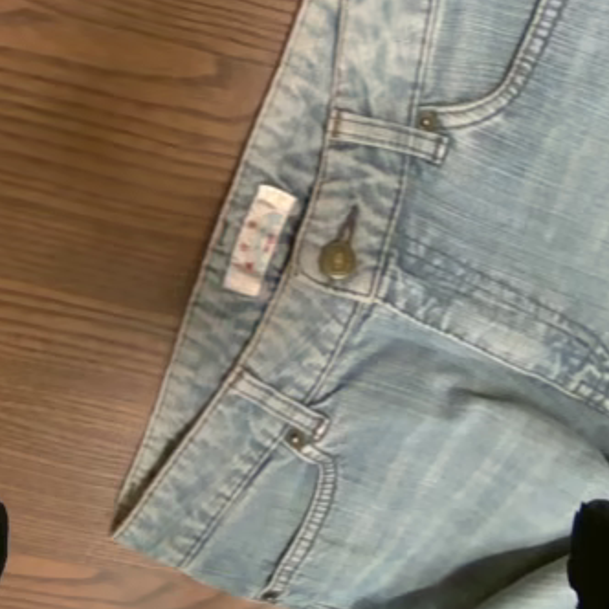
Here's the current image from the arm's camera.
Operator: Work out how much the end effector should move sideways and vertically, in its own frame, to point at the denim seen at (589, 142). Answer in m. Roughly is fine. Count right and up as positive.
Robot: [0.14, 0.02]
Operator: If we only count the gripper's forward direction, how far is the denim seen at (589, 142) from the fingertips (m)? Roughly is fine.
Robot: 0.21
